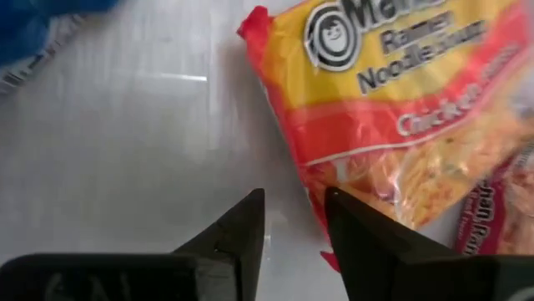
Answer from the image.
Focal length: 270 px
The planar move that aligns the end effector with the orange-red Maruchan packet at 394,75 is 3 cm right and 5 cm up.
Seen from the camera, the orange-red Maruchan packet at 394,75 lies at a depth of 10 cm.
